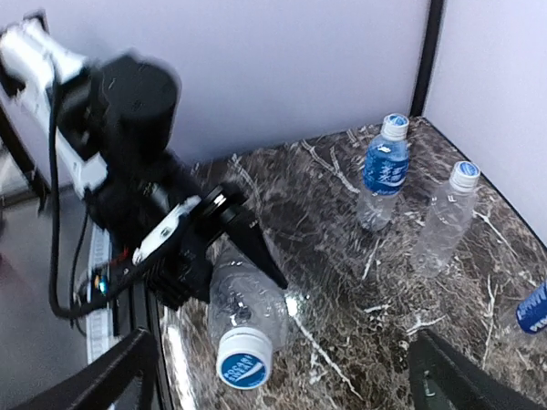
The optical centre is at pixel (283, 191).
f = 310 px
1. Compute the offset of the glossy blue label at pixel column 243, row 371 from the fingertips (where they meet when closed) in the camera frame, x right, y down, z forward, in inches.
(-0.8, 1.7, 2.2)
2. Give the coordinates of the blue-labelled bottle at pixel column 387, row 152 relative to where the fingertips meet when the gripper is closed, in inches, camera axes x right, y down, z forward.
(5.6, -4.2, 12.4)
